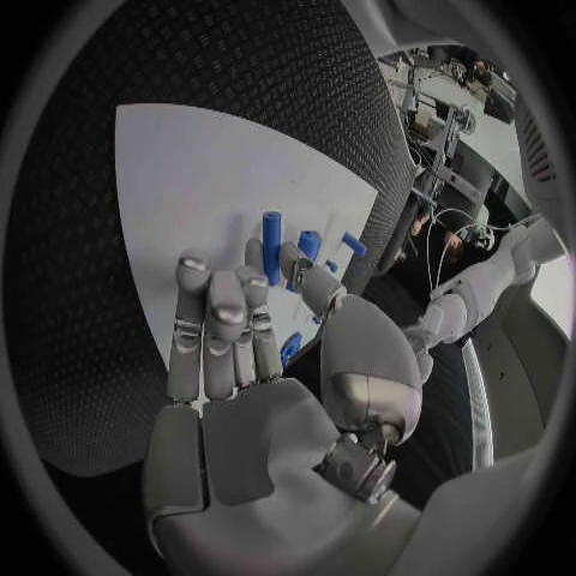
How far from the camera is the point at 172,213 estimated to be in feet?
0.294

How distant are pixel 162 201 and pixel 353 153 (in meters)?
0.223

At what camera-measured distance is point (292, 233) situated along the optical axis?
0.180 metres

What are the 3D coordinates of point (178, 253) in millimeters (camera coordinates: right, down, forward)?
(-82, -21, 108)

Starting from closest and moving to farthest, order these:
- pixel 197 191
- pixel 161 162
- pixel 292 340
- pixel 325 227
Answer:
pixel 161 162 → pixel 197 191 → pixel 325 227 → pixel 292 340

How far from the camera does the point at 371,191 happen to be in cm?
26.0

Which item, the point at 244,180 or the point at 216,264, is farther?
the point at 216,264

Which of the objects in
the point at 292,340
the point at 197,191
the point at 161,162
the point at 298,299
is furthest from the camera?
the point at 292,340

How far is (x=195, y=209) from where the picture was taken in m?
0.100

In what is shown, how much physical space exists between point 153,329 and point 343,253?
0.319 metres

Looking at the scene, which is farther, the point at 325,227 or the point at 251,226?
the point at 325,227

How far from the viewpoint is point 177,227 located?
0.097m

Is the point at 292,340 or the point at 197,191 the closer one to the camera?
the point at 197,191

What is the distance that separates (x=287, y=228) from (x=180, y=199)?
110mm

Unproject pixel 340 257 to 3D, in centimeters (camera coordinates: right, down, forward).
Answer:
(11.2, -4.6, 30.4)

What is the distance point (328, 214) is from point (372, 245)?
32.3 cm

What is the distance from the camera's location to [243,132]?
0.092 meters

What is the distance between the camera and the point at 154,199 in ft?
0.253

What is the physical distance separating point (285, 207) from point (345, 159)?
4.19 inches

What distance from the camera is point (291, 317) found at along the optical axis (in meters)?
0.295

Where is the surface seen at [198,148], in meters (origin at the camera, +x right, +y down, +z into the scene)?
(-0.054, -0.071, 0.080)

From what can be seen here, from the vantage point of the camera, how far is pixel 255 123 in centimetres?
9.3

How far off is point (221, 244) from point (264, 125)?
8.6cm
